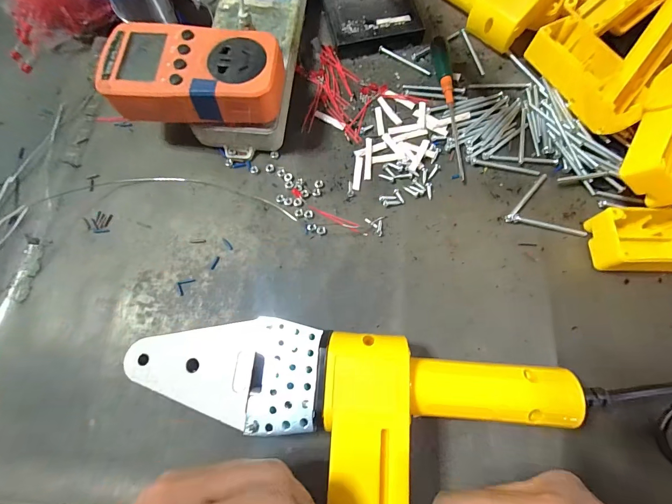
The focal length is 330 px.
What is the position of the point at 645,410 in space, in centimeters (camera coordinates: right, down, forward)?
(21.1, 10.7, 22.4)

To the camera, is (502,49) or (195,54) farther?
(502,49)

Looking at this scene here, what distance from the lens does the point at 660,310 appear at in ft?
0.817

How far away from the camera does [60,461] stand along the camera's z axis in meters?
0.219

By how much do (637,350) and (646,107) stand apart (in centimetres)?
18.3

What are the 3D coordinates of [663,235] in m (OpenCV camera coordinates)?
(0.258, -0.013, 0.260)

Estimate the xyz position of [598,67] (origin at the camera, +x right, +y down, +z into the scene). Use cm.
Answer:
(23.5, -16.6, 29.6)

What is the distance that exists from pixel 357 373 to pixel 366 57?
0.955 ft

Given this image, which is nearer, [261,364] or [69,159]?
[261,364]

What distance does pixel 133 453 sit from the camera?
0.220 meters

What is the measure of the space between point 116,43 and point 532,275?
35.5cm

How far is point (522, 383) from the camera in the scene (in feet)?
0.618

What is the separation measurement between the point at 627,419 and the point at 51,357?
401 mm

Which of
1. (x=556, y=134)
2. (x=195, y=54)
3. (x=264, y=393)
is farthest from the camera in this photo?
(x=556, y=134)

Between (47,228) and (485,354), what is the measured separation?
354 mm

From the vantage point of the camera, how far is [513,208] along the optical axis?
0.893ft

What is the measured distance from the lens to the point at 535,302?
249mm

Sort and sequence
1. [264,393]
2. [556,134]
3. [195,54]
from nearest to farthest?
[264,393] → [195,54] → [556,134]

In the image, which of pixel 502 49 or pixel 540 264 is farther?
pixel 502 49

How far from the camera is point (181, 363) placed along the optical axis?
221 mm

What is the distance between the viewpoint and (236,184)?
0.277m

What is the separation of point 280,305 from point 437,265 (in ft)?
0.410

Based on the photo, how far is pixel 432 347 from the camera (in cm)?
24.0
